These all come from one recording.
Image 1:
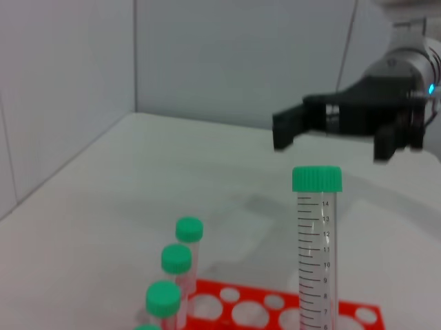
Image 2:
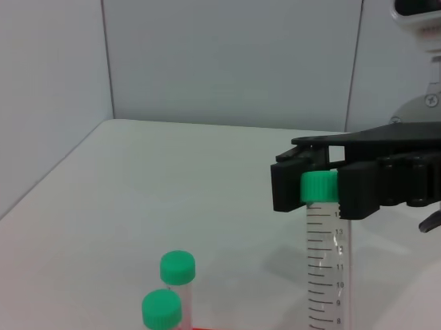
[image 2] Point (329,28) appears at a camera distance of 73.2 cm.
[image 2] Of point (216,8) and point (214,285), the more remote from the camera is point (216,8).
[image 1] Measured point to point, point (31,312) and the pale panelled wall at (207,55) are 55.1 cm apart.
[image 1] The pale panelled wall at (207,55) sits 78.6 cm from the camera.
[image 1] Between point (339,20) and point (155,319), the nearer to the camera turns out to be point (155,319).
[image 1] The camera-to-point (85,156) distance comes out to 65.1 cm.
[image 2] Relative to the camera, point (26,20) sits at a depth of 54.8 cm.
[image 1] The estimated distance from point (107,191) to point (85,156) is 11.5 cm.
